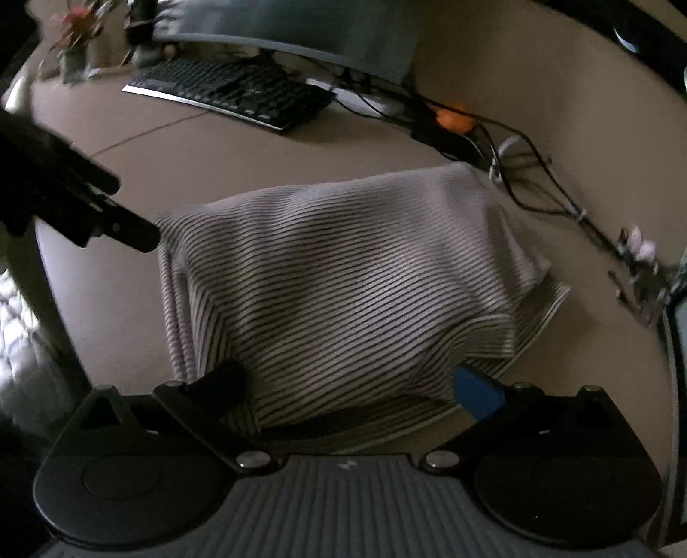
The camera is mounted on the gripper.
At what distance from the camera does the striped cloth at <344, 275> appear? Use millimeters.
About 203 millimeters
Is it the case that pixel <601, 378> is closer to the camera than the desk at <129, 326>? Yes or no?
No
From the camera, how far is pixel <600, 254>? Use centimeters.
About 35.7 centimeters
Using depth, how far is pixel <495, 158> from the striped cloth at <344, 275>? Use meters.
About 0.290 meters
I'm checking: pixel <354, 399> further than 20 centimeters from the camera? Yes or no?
No
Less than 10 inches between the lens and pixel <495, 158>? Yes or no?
No
